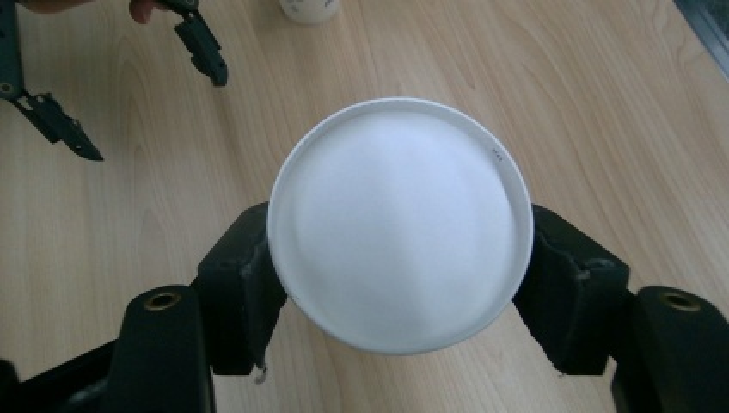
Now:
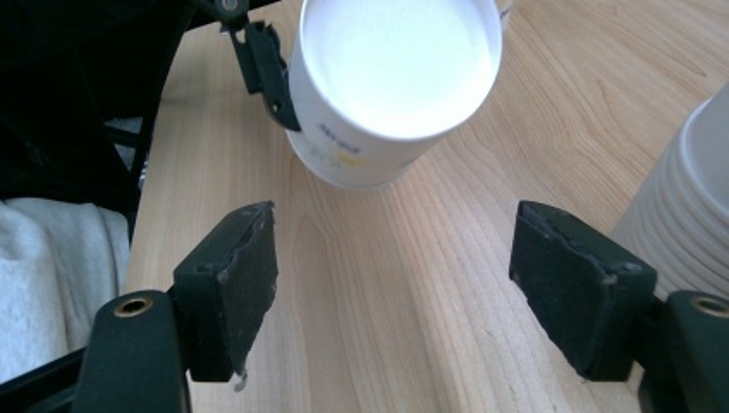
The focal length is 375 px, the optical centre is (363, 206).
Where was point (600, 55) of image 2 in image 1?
[407, 55]
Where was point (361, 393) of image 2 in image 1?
hidden
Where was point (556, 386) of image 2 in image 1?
[307, 339]
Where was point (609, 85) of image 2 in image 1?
[404, 90]
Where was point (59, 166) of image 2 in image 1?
out of view
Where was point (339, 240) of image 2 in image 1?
[175, 233]
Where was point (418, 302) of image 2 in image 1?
hidden
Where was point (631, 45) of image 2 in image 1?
[433, 46]
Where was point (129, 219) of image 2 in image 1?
out of view
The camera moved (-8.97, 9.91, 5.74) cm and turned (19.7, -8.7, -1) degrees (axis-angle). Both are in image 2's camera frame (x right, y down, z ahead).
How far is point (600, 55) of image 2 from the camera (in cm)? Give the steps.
Match in image 1: (407, 55)
Lens distortion: small
With the camera's turn undone = (407, 55) rotated by (-19.7, 8.7, 1) degrees = (463, 191)
Parallax in x = 463 − 600 = -137 px
Pixels from centre = 463 − 363 = 100 px
Depth = (focal length × move right − pixels from centre × move ahead) ÷ parallax = (375 × (-8.97) − 100 × 5.74) ÷ (-137) = (-3363.75 − 574) ÷ (-137) = -3937.75 ÷ (-137) = 28.7 cm
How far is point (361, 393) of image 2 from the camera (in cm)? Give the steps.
Match in image 1: hidden, so can't triangulate
Estimated depth ≈ 17.7 cm
